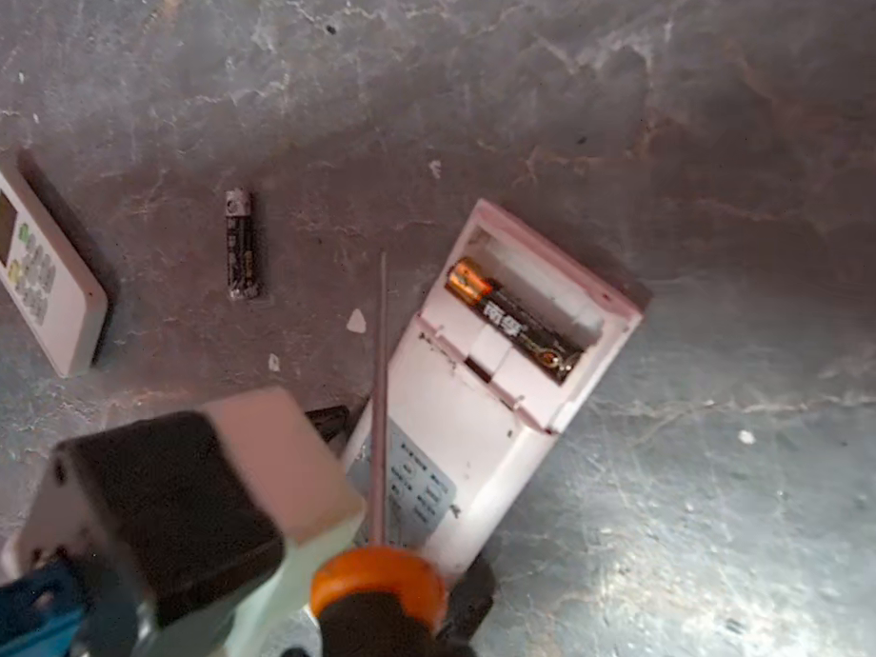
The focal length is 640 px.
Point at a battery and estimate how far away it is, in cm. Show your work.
Pixel: (467, 281)
Endpoints: (452, 268), (572, 369)
Span in the image = √((572 − 452)² + (369 − 268)²) = 157 px
Physical span ≈ 4.4 cm
Depth = focal length × physical span ÷ span in the image = 640 × 4.4 ÷ 157 = 17.9 cm
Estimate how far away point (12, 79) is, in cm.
39.7
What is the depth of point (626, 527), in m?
0.179
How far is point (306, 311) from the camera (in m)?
0.250
